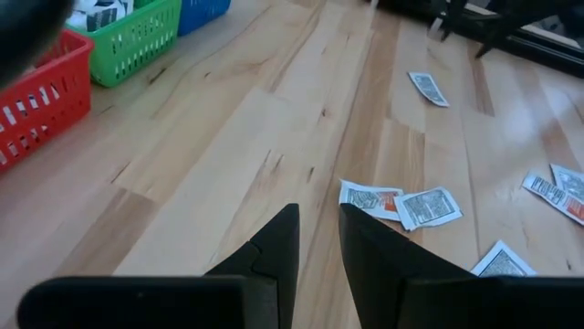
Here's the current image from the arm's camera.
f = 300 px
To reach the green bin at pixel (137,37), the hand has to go left.
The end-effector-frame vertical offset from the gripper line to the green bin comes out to 7.3 cm up.
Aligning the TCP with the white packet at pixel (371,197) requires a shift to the right.
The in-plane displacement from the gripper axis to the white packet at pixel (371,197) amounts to 5.0 cm right and 4.5 cm down.
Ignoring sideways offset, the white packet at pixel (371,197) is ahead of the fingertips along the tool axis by 11.0 cm.
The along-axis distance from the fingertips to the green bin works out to 16.1 cm.
